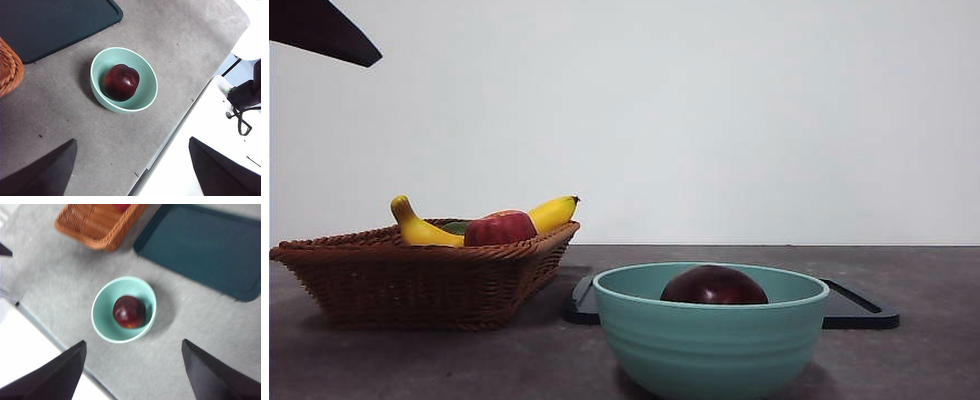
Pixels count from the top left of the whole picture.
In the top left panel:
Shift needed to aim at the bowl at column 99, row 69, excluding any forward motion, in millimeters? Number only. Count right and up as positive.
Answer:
(-61, 2)
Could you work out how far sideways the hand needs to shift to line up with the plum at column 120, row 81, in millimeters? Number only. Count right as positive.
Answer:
-22
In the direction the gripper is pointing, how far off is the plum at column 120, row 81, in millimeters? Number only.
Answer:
186
